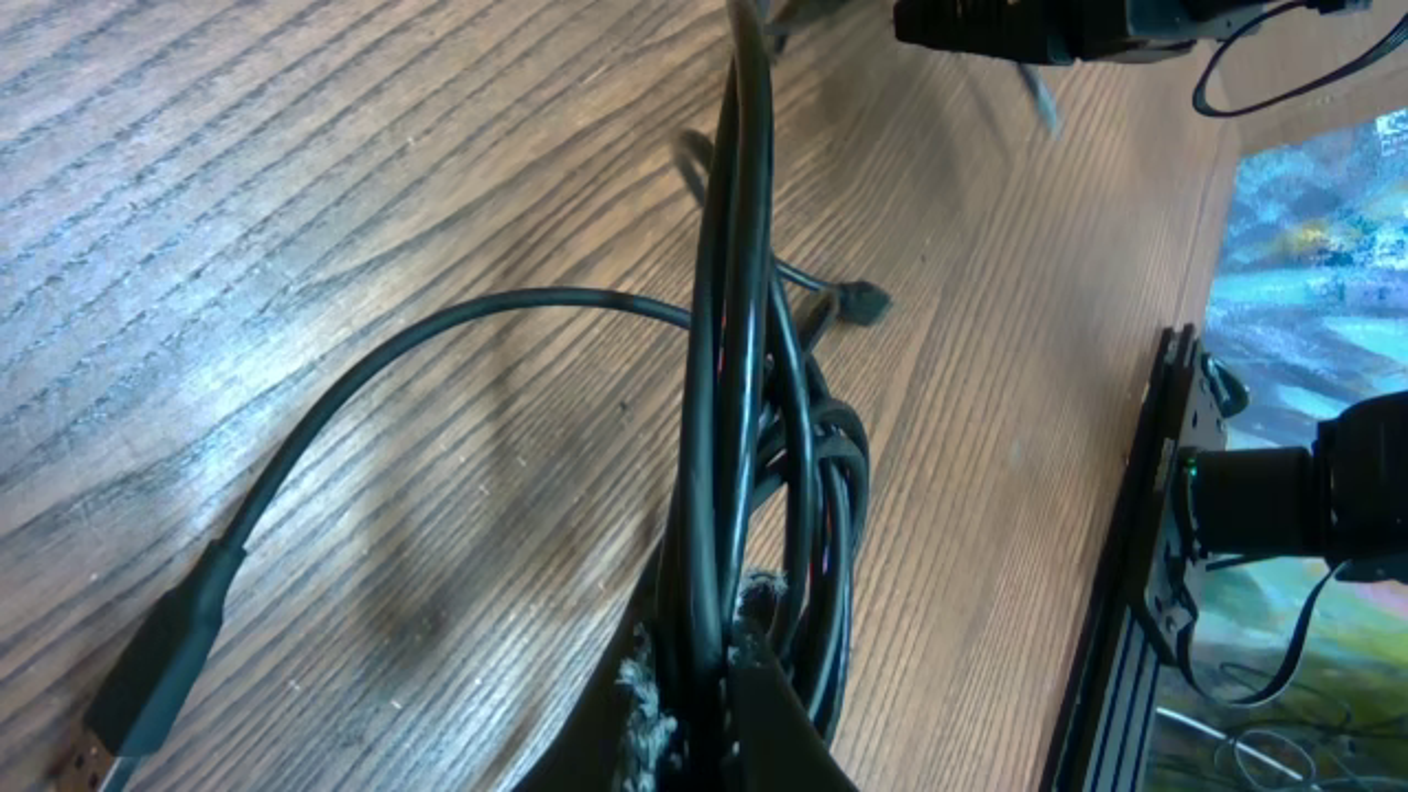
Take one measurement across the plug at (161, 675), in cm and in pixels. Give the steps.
Actual span: about 1.4 cm
Edges: (121, 653), (190, 691)
Apparent span = sqrt((190 - 121)^2 + (691 - 653)^2) = 79 px
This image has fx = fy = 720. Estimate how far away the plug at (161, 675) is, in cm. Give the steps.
Depth = focal length * actual span / apparent span = 720 * 1.4 / 79 = 12.8 cm
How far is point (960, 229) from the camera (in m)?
0.359
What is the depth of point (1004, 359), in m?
0.373
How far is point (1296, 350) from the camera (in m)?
0.913
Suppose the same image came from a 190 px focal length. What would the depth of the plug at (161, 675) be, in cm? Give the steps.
Depth = focal length * actual span / apparent span = 190 * 1.4 / 79 = 3.4 cm
